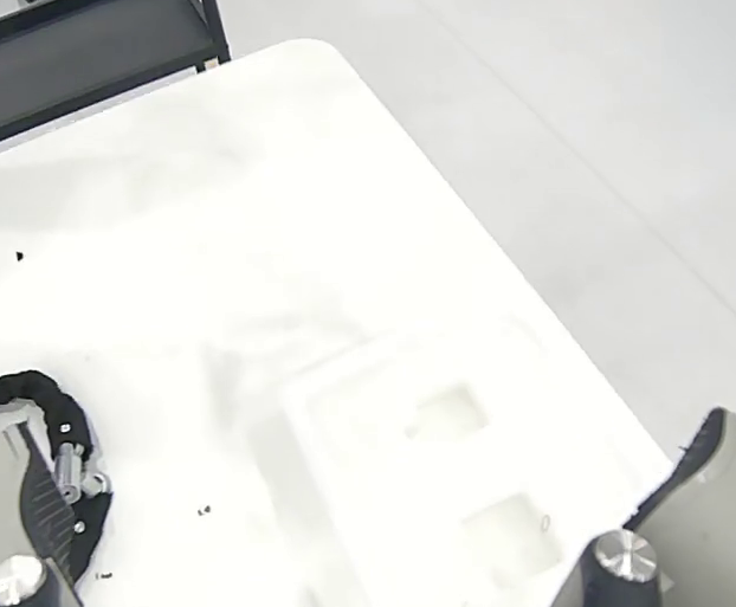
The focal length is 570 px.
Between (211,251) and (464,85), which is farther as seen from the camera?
(464,85)

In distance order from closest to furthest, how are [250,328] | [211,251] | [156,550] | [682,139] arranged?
1. [156,550]
2. [250,328]
3. [211,251]
4. [682,139]

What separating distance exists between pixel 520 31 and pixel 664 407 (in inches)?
42.10

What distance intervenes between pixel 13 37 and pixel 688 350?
141.4cm

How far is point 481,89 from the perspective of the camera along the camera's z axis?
1.473m

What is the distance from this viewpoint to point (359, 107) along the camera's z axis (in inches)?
23.46

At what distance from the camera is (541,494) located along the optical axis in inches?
13.85

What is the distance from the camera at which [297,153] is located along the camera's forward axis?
0.569 metres

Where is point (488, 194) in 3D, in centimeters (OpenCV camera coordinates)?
(25.3, -23.3, 129.3)

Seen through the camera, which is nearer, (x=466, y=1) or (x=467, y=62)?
(x=467, y=62)

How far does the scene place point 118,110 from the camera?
623mm

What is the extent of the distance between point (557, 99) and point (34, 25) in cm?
114.2

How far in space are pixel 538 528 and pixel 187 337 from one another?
1.004ft

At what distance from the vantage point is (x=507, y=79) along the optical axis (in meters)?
1.488

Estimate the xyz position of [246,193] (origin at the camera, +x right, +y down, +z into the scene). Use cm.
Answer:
(-11.7, -10.1, 54.4)

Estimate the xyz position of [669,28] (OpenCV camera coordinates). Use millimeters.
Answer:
(781, -715, 1588)

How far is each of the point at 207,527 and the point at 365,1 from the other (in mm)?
1638

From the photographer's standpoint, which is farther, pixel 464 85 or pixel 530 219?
pixel 464 85

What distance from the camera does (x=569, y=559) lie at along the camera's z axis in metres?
0.328

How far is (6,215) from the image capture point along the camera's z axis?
1.805 ft

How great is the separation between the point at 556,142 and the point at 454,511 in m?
1.199

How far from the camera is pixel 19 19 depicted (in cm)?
110.8

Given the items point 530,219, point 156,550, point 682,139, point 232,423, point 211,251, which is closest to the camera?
point 156,550
